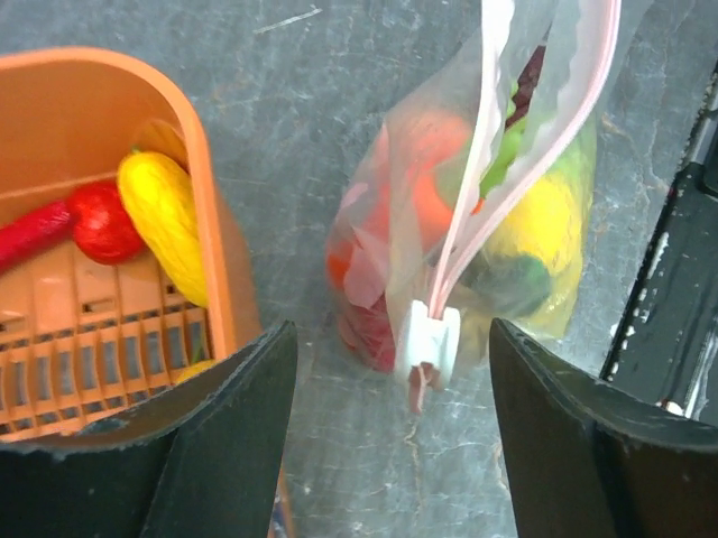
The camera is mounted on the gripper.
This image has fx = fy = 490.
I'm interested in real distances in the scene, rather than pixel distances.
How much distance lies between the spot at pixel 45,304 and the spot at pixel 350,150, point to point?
~26.7cm
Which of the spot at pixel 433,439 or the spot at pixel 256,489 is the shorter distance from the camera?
Going with the spot at pixel 256,489.
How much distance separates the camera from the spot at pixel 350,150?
It's about 42.8cm away.
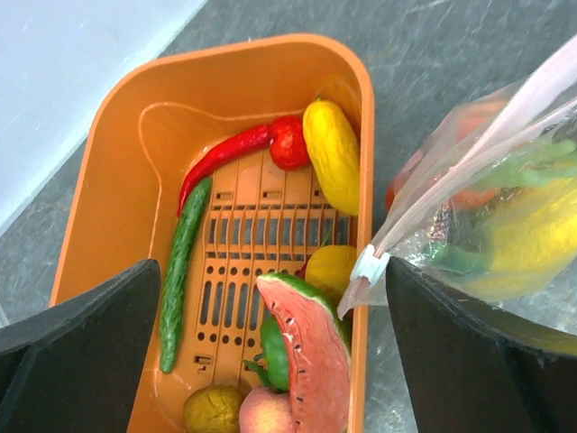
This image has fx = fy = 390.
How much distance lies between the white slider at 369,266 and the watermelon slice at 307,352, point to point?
~18.7cm
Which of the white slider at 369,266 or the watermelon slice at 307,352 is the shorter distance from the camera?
Going with the white slider.
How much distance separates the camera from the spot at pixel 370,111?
It's about 28.8cm away.
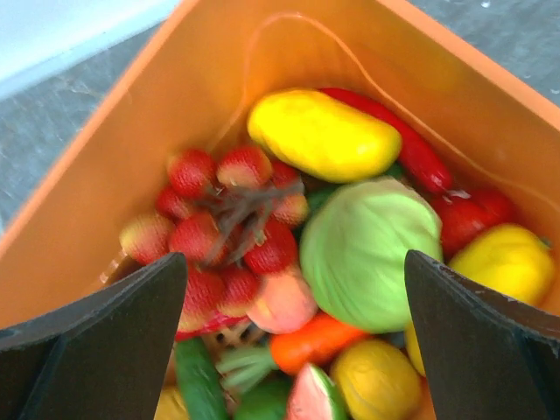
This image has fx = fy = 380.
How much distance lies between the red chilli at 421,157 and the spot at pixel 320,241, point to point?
~10.6cm
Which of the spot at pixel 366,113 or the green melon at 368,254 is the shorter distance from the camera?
Going with the green melon at 368,254.
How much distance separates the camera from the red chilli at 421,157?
It's about 27.6cm away.
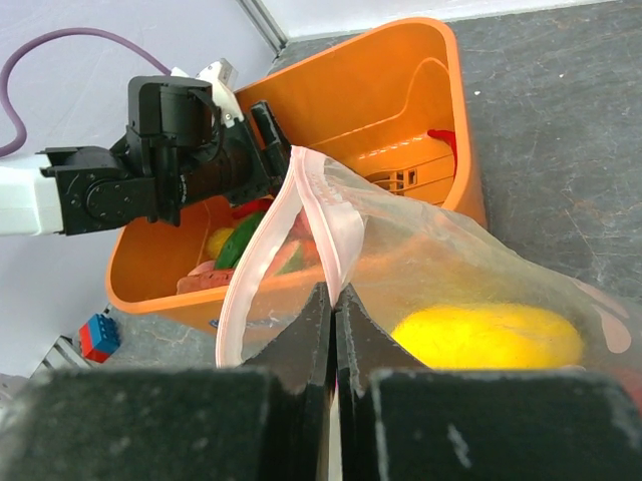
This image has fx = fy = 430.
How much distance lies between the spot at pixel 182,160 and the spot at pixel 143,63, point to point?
~47.6cm
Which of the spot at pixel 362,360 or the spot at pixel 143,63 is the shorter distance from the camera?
Going with the spot at pixel 362,360.
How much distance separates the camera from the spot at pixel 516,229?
It's about 42.7cm away.
